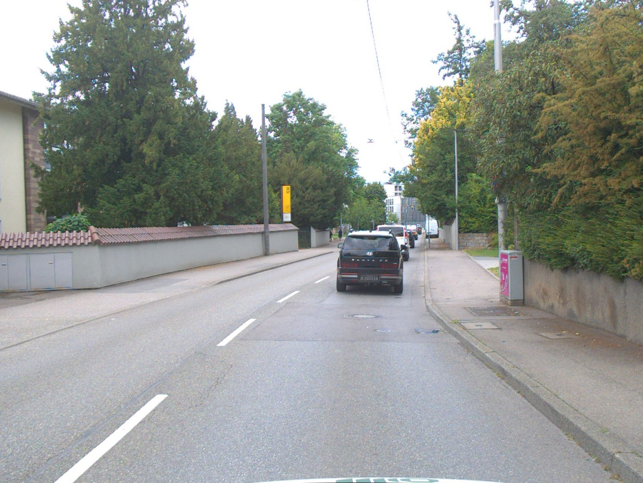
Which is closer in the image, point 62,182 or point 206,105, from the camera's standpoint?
point 62,182

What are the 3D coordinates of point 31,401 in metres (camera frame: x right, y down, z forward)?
(-2.98, 1.56, 6.83)

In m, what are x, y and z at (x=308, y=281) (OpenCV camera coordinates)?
(-0.45, 1.31, 22.52)

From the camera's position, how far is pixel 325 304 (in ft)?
51.3

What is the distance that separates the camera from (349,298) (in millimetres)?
16941

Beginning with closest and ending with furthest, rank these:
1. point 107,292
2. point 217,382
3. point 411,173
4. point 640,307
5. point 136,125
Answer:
point 217,382
point 640,307
point 107,292
point 136,125
point 411,173

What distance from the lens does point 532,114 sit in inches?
427

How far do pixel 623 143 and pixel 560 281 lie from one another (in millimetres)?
3656

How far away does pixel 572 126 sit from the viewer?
31.1 feet

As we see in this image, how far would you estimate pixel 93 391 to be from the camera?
22.9 feet

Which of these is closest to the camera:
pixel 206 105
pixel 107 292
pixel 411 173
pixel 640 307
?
pixel 640 307

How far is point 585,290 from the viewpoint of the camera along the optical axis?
33.7ft

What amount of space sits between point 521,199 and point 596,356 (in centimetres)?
476

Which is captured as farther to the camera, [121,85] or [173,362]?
[121,85]

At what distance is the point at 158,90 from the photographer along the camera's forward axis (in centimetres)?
2853

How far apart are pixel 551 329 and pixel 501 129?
13.4ft

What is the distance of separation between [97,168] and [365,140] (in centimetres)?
2015

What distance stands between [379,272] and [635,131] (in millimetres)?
9524

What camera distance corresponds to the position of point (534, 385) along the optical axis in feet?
21.3

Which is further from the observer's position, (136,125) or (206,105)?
(206,105)

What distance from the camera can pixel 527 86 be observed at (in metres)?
10.5

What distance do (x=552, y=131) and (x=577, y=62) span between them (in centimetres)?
230

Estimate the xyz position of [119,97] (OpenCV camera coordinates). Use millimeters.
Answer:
(-8941, -6060, 29174)
